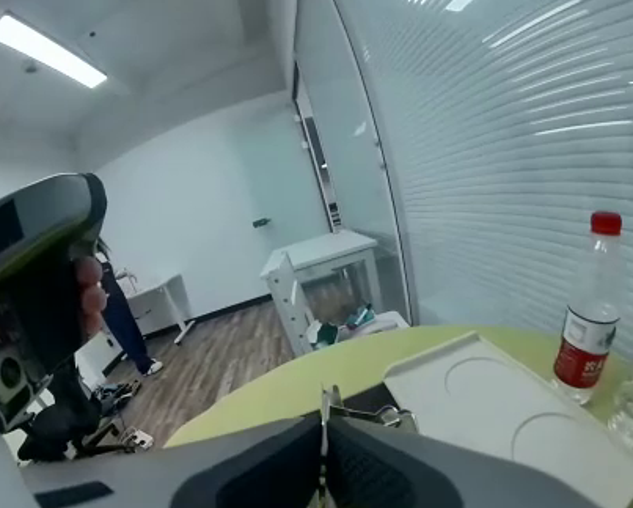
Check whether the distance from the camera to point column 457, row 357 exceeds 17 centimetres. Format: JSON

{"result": true}

